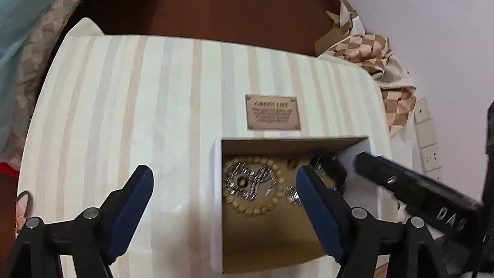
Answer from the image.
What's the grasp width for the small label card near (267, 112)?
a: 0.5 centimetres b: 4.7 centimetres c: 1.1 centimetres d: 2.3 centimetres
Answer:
b
